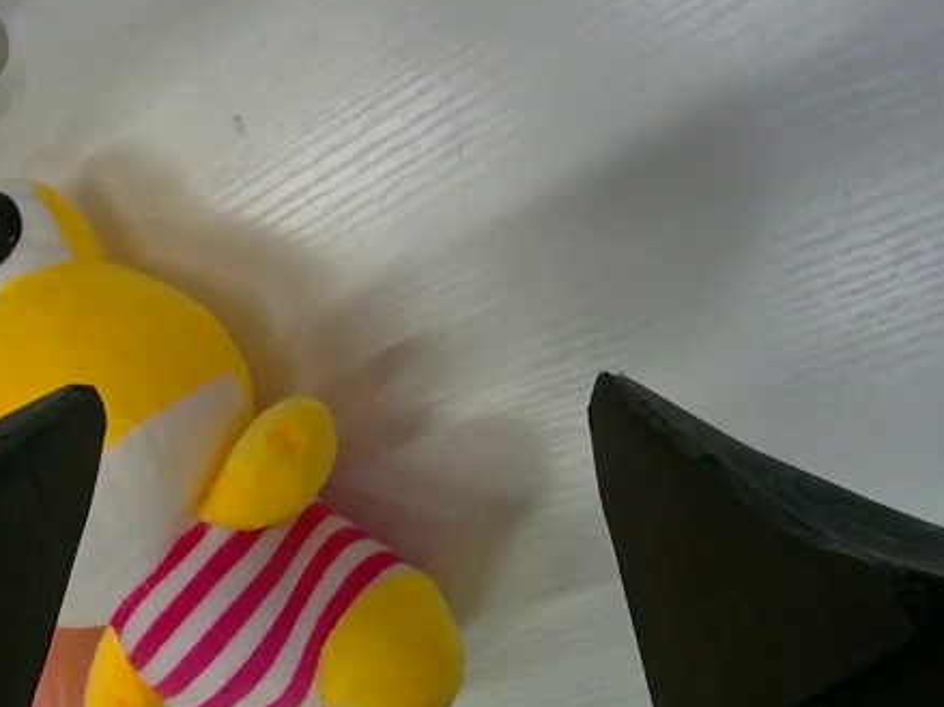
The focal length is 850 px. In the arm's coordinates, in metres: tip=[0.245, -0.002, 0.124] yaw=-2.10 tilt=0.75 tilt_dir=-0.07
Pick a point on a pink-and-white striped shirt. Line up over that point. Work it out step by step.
Pink-and-white striped shirt: pixel (224, 626)
Spot straight below the gripper: (496, 279)
Offset right in the picture ≈ -0.055 m
Offset up in the picture ≈ -0.084 m
Picture right, in the arm's axes = (cos(yaw), sin(yaw)) = (cos(-2.10), sin(-2.10)) = (-0.505, -0.863)
Picture up, in the arm's axes = (-sin(yaw), cos(yaw)) = (0.863, -0.505)
Move = offset right · picture right + offset up · picture up = -0.055 · (-0.505, -0.863) + (-0.084) · (0.863, -0.505) = (-0.045, 0.090) m
Target = tip + move = (0.245, -0.002) + (-0.045, 0.090) = (0.200, 0.088) m
Distance to move = √((-0.045)² + 0.090²) = 0.101 m
Already lined up (within 0.02 m)? 0.101 ≥ 0.02, so no
